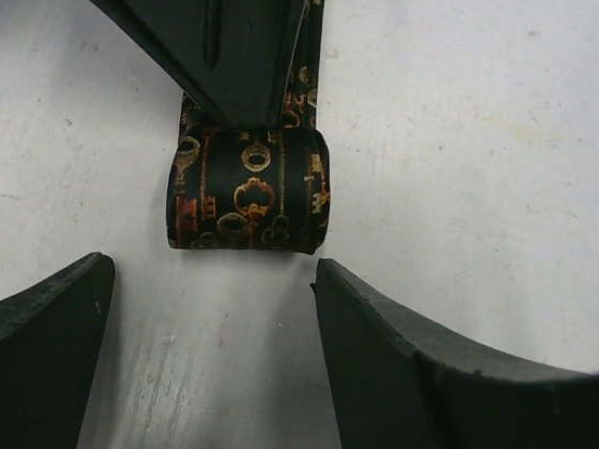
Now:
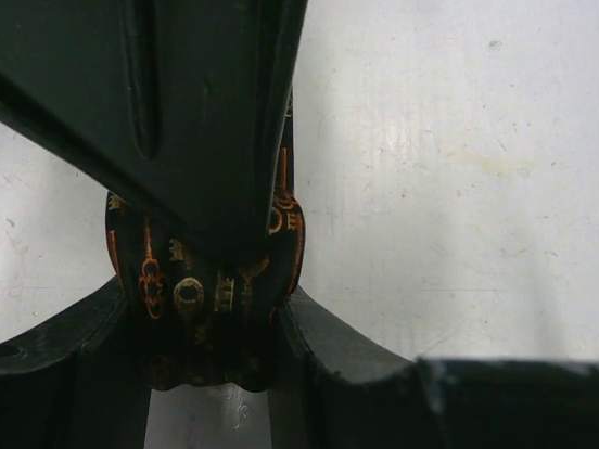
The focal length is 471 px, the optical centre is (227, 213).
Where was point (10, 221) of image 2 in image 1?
[68, 121]
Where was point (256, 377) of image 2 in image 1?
moved
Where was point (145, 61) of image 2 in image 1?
moved
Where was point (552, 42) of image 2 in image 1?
[586, 40]
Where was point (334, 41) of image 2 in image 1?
[388, 11]
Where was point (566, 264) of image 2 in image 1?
[585, 226]
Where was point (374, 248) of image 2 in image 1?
[410, 189]
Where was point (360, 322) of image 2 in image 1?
[392, 250]
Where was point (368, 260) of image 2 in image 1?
[403, 198]
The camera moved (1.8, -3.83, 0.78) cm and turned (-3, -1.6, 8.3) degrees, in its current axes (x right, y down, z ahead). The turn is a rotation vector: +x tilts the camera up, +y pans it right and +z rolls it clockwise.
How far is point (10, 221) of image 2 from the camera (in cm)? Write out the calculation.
In image 1: (68, 121)
Lens distortion: small
Without the rotation = (68, 121) rotated by (3, 1.6, -8.3) degrees = (68, 119)
Shift in y = 119 − 221 = -102 px
Pixels from centre = 119 − 213 = -94 px
Depth = (focal length × move down − pixels from centre × move ahead) ÷ shift = (471 × (-3.83) − (-94) × 0.78) ÷ (-102) = (-1803.93 − (-73.32)) ÷ (-102) = -1730.61 ÷ (-102) = 17.0 cm
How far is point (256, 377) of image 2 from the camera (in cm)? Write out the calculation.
In image 1: it moved, so can't triangulate
Depth by eye ≈ 11.2 cm
